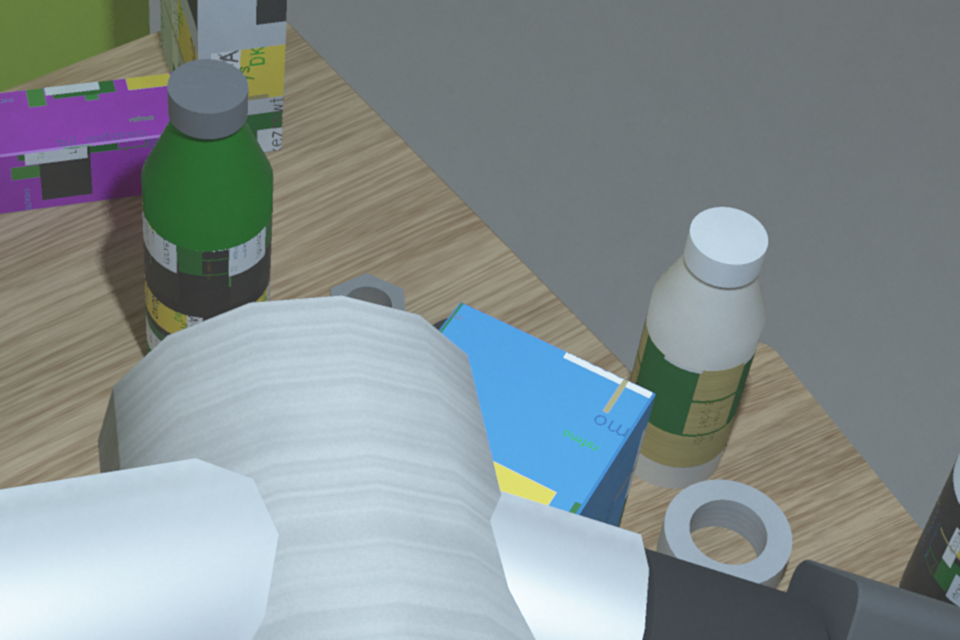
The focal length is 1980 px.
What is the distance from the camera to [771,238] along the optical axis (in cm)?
205.7

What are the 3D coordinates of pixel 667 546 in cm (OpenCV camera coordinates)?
(7.5, 9.1, 79.5)

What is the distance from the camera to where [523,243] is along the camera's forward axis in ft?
6.611

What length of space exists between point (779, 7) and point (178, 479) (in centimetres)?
195.6

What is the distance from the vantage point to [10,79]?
3.731 feet

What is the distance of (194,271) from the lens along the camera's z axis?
2.560 ft

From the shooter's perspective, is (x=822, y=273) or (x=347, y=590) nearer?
(x=347, y=590)

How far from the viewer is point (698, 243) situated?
0.748 meters

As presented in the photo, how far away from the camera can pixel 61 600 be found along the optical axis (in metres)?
0.394

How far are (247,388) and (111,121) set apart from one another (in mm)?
460

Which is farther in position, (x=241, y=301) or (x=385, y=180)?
(x=385, y=180)

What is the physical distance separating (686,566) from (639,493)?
0.346 metres

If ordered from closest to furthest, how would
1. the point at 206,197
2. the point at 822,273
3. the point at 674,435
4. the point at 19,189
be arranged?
the point at 206,197 < the point at 674,435 < the point at 19,189 < the point at 822,273

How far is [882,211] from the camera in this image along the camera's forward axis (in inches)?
82.69

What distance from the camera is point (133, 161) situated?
89.8 centimetres

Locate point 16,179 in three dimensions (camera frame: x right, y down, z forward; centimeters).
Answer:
(-20.7, -6.3, 88.6)

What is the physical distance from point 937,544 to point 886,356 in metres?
1.268

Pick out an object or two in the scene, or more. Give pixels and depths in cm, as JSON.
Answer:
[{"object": "bottle", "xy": [205, 204], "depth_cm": 75.6}]
